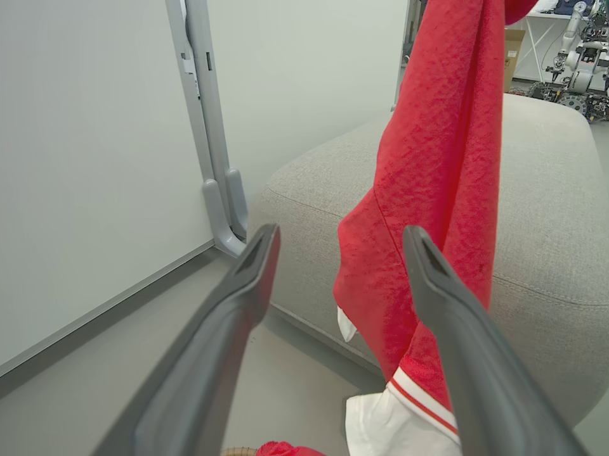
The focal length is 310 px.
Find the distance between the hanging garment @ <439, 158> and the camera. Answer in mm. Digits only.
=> 183
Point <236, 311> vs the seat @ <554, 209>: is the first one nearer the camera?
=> yes
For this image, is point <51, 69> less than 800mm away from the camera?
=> yes
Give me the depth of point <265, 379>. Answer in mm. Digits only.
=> 578
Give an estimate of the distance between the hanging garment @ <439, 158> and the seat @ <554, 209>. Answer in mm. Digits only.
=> 326
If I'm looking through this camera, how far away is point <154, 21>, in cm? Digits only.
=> 53.4
